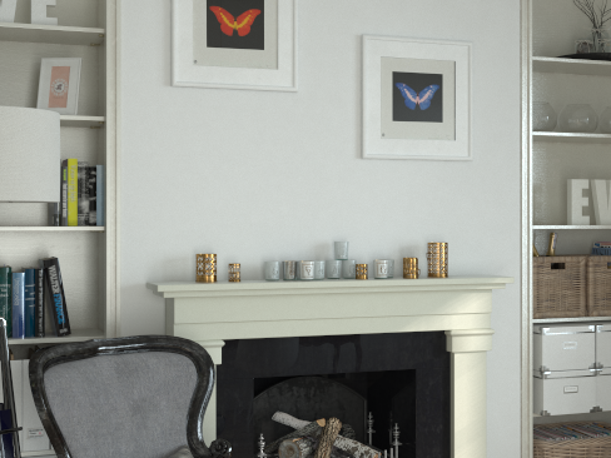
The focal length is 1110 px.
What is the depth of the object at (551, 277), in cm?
496.1
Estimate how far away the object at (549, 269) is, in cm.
510.2
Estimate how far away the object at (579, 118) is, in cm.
506.1
